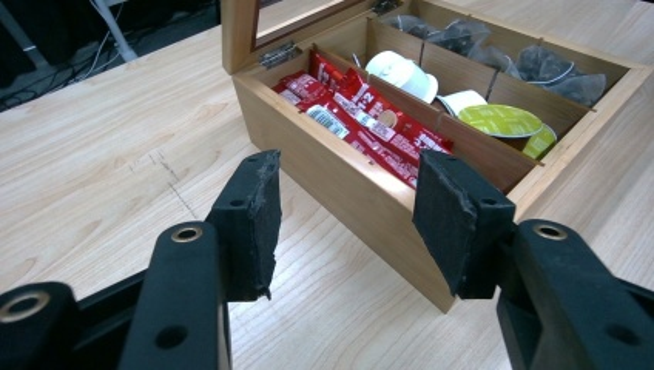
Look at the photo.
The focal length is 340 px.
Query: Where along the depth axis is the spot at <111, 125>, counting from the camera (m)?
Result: 0.360 m
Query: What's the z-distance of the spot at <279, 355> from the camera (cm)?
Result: 20.4 cm
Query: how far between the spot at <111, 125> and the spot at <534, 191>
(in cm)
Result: 39.5 cm
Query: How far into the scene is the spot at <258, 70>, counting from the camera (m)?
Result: 0.277 m
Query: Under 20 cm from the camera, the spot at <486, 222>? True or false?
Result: true
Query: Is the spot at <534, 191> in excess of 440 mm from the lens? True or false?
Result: false
